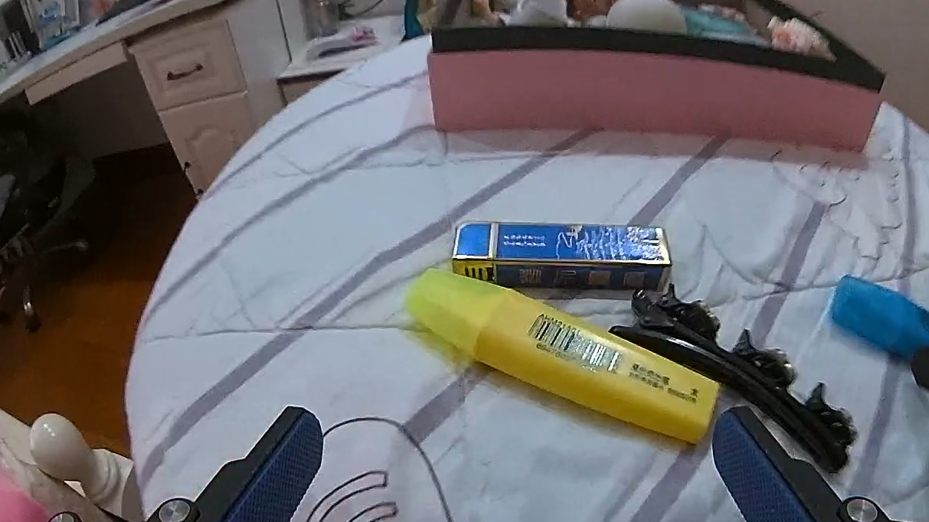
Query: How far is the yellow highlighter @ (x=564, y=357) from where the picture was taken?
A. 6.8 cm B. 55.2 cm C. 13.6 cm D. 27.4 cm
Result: C.
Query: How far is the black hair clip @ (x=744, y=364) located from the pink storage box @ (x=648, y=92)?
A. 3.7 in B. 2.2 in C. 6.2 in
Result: C.
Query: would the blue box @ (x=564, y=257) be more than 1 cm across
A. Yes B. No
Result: A.
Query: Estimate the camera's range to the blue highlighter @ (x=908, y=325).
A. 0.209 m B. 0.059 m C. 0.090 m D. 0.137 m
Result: D.
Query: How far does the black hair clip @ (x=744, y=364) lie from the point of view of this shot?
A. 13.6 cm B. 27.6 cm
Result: A.
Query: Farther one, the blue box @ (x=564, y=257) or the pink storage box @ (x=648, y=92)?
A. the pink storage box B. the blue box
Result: A.
